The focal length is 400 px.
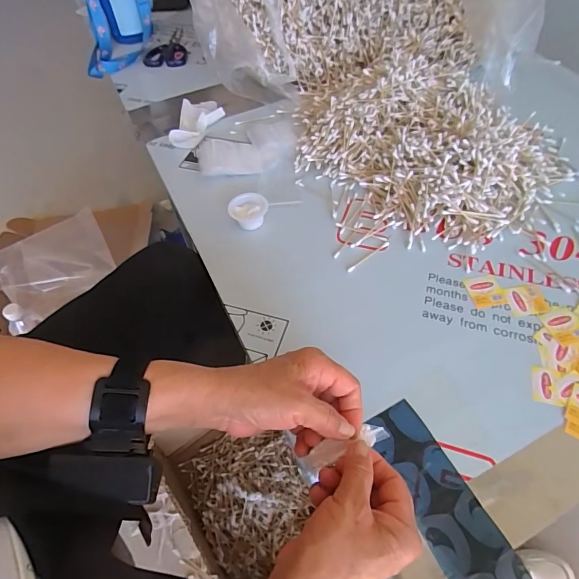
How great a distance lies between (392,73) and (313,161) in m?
0.17

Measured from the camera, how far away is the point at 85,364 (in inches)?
10.74

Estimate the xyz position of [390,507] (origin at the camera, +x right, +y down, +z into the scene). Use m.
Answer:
(0.068, 0.148, 0.270)

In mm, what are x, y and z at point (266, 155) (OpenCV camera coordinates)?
(-36, -210, 624)

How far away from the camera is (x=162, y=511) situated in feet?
2.47

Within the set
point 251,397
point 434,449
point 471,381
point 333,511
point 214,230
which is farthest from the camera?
point 214,230

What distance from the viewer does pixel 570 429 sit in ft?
1.26

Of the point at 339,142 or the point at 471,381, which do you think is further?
the point at 339,142

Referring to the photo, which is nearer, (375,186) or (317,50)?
(375,186)

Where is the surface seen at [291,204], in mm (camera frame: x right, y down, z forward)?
(3, -124, 582)

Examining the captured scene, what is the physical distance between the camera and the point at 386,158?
0.58 m

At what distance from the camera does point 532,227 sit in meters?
0.53

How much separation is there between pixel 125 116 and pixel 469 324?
1602 millimetres

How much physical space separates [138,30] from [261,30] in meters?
0.38

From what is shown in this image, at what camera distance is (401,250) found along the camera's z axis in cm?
52.3

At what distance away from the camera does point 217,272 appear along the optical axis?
523 millimetres

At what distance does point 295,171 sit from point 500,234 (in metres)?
0.31

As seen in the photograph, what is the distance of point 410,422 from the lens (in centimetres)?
39.8

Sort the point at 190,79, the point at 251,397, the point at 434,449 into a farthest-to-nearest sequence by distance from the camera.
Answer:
1. the point at 190,79
2. the point at 434,449
3. the point at 251,397

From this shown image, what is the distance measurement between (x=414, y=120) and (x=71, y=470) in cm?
60.0

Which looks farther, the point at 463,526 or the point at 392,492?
the point at 463,526

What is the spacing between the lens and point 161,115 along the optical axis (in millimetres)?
764

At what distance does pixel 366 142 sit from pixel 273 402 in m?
0.46
